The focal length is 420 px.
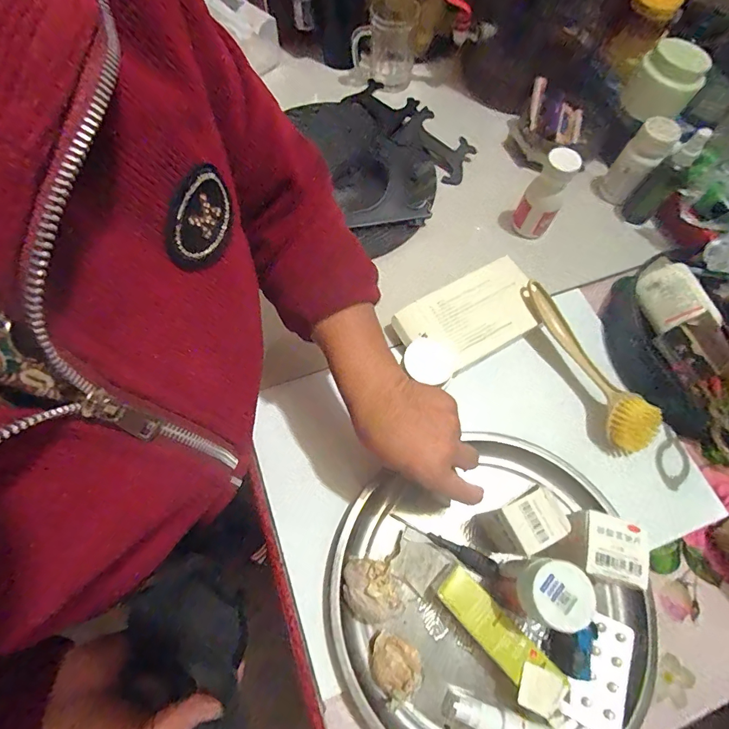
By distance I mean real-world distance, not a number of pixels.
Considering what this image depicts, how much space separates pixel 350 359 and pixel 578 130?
1.766 ft

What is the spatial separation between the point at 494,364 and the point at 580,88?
0.443 metres

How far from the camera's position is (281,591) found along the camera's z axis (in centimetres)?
41.0

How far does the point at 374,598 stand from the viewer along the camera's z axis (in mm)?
356

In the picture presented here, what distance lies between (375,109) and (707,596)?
72.7 cm

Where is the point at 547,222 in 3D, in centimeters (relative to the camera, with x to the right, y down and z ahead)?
(23.6, -18.2, 53.9)

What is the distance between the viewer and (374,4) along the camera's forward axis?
0.592 meters

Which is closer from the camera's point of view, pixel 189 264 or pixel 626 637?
pixel 189 264

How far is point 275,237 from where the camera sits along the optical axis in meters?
0.303

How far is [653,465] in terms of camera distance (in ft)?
1.501

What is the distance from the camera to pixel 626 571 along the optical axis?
341 millimetres

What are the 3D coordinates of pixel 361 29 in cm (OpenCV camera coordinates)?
(-0.4, -49.0, 61.4)

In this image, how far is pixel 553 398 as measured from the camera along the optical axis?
490mm

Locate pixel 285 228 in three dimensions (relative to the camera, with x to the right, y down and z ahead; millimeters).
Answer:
(-57, -98, 303)

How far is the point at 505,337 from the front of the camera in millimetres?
485

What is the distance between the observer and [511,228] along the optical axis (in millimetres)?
578

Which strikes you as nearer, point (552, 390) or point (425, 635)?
point (425, 635)

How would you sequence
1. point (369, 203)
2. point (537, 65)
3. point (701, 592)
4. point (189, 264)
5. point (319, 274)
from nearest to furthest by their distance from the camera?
1. point (189, 264)
2. point (319, 274)
3. point (701, 592)
4. point (369, 203)
5. point (537, 65)

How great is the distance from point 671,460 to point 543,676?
0.271 m

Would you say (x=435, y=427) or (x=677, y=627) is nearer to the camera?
(x=435, y=427)

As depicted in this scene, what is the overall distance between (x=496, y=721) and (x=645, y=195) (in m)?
0.626

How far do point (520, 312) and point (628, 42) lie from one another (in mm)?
443

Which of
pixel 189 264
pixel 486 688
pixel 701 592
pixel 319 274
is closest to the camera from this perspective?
pixel 189 264
